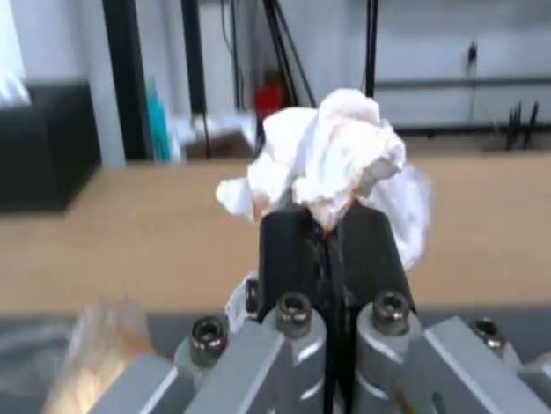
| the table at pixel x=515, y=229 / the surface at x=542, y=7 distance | 100.5 in. |
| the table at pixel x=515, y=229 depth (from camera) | 17.7 in. |
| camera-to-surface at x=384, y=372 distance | 3.6 in. |
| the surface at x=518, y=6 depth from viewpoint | 97.1 in. |
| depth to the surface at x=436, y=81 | 103.9 in. |
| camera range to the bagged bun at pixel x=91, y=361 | 9.7 in. |
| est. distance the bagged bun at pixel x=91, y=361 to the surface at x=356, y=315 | 7.8 in. |
